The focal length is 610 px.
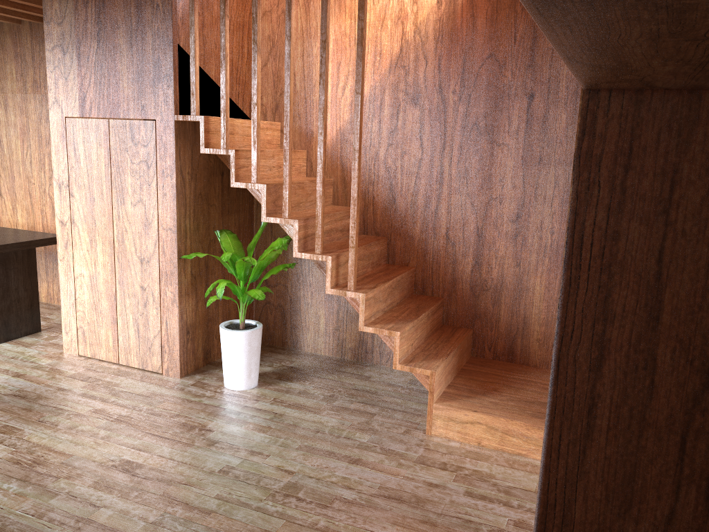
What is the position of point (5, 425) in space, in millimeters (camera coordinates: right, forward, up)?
(-1822, 3118, -793)

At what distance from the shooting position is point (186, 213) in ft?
12.1

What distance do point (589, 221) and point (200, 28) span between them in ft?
14.6

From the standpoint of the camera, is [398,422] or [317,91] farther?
[317,91]

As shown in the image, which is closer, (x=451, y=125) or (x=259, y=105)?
(x=259, y=105)

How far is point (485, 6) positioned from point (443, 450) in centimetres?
247

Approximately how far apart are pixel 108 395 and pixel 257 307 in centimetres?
127

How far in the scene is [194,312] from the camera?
3.87 metres

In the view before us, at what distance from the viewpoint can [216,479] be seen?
8.89 ft

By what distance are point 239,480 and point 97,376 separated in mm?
1565

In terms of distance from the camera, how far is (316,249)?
3.32 meters

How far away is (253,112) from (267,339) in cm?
181

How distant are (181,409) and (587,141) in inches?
132

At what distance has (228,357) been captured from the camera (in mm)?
3624

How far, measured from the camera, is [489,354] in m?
3.87

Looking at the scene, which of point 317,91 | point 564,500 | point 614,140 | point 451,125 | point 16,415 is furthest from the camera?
point 317,91

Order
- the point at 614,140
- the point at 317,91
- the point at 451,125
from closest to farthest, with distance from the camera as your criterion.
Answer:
the point at 614,140
the point at 451,125
the point at 317,91

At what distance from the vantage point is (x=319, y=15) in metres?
3.93

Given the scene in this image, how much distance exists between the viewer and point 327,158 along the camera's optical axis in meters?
4.08

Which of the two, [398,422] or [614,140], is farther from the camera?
[398,422]

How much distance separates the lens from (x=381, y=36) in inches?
149

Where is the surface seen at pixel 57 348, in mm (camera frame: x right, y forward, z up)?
(-2132, 4258, -545)

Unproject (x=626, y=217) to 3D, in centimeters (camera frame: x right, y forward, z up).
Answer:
(14, 33, 3)
